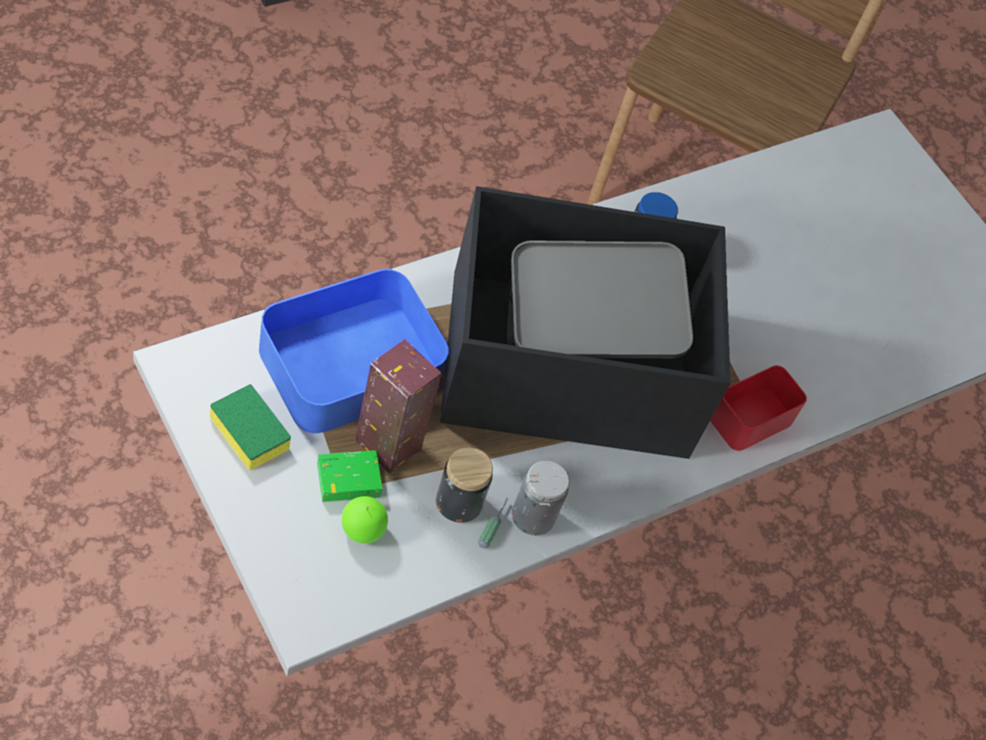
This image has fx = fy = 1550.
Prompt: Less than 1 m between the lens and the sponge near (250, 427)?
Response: No

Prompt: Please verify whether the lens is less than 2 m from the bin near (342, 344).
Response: No

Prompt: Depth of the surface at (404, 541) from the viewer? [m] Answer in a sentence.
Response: The distance between the camera and the surface at (404, 541) comes out to 2.29 m.

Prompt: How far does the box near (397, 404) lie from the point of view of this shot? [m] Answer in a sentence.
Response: The depth at the box near (397, 404) is 2.21 m.

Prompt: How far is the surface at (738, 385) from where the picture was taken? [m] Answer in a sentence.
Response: The depth of the surface at (738, 385) is 2.48 m.

